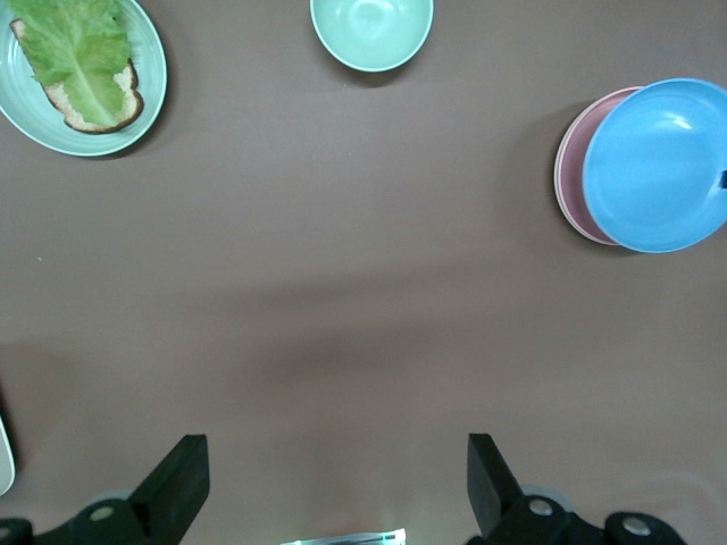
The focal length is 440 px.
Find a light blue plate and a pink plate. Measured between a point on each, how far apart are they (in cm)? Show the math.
Light blue plate: pixel (372, 34), depth: about 52.3 cm
Pink plate: pixel (574, 144), depth: about 55.4 cm
Gap in the image plane: about 28.4 cm
Depth gap = 55.4 - 52.3 = 3.1 cm
Straight-line distance = sqrt(gap in the image plane^2 + depth gap^2) = sqrt(28.4^2 + 3.1^2) = 28.6 cm
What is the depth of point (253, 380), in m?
0.61
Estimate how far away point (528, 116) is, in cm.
56.6
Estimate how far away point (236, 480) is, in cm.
64.7
